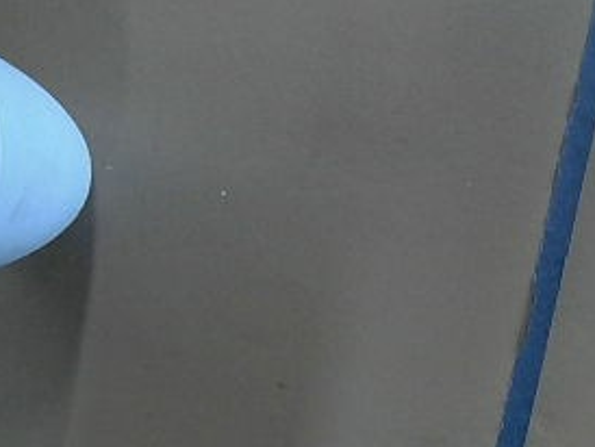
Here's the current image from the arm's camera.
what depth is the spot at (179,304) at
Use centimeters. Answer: Maybe 37.6 centimeters.
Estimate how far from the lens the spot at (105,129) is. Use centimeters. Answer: Estimated at 38.0 centimeters.
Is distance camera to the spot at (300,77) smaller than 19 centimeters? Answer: Nope.
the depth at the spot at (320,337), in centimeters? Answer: I'd say 36.8 centimeters.
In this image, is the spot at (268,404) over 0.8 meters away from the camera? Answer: Nope.
